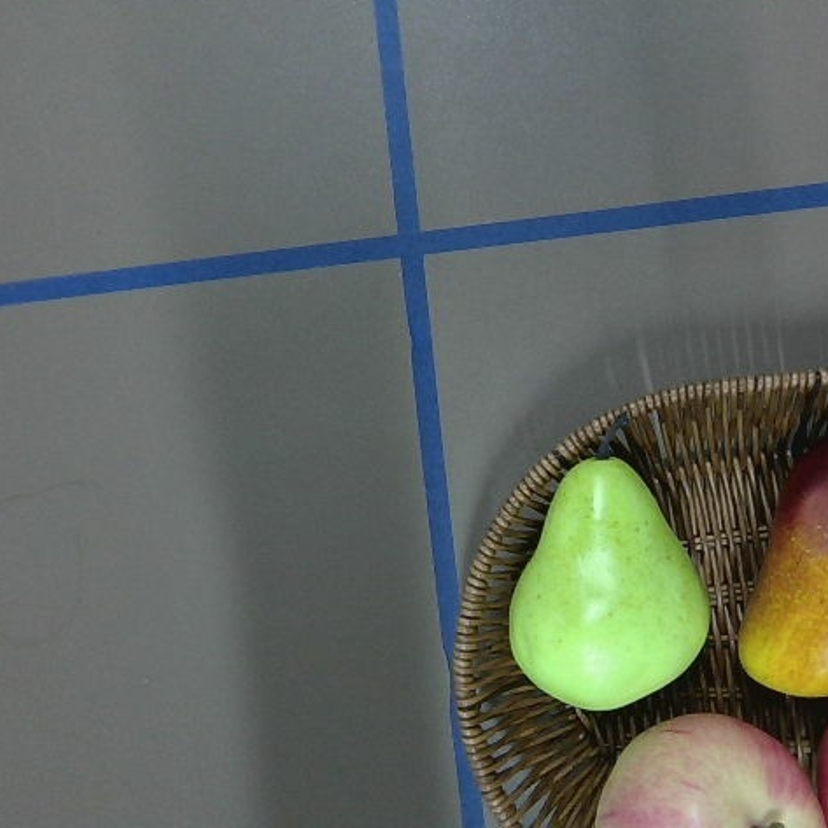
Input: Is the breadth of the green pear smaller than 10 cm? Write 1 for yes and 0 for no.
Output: 1
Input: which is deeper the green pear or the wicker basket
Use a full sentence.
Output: Given the green pear and the wicker basket, the farther one from the lens is the wicker basket.
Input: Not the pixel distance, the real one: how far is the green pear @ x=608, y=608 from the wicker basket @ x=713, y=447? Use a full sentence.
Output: The real-world distance between the green pear @ x=608, y=608 and the wicker basket @ x=713, y=447 is approximately 9.0 cm.
